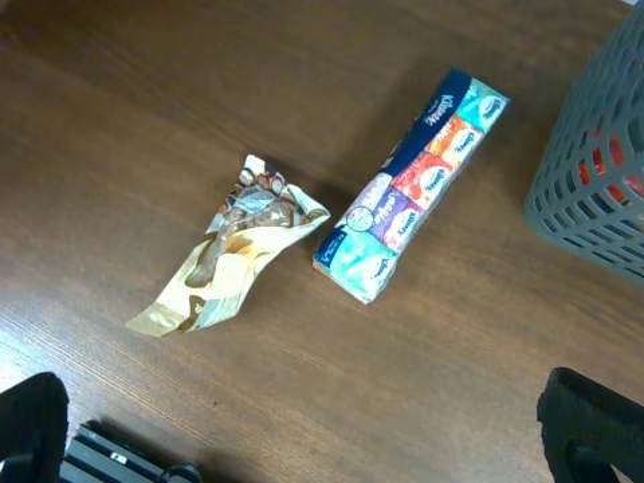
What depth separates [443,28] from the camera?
550 millimetres

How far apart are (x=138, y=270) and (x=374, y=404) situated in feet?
0.948

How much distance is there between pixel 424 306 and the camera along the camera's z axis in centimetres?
47.3

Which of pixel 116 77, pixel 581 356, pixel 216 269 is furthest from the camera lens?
pixel 116 77

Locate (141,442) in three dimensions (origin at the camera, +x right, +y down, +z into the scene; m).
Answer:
(-0.181, 0.201, 0.433)

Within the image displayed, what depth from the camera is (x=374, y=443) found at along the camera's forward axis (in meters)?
0.441

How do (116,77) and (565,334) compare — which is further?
(116,77)

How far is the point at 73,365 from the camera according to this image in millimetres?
446

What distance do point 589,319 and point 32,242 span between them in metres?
0.618

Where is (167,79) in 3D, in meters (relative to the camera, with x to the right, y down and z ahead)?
(-0.186, -0.194, 0.521)

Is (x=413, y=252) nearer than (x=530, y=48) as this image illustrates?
Yes

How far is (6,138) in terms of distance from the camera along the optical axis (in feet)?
1.632

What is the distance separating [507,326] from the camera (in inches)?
18.56

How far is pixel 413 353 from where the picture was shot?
0.462 m

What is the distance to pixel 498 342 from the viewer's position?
0.468 metres

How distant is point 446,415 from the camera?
1.475ft

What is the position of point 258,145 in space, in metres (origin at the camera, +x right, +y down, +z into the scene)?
(-0.074, -0.112, 0.507)

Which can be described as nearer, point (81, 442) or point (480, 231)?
point (81, 442)

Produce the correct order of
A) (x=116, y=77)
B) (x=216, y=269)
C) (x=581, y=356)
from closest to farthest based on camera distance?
(x=216, y=269) < (x=581, y=356) < (x=116, y=77)

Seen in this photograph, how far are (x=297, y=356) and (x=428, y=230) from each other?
201 millimetres

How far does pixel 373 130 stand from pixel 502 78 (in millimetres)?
179

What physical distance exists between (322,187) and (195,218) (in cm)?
14.7

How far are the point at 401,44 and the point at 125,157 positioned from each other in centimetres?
36.1
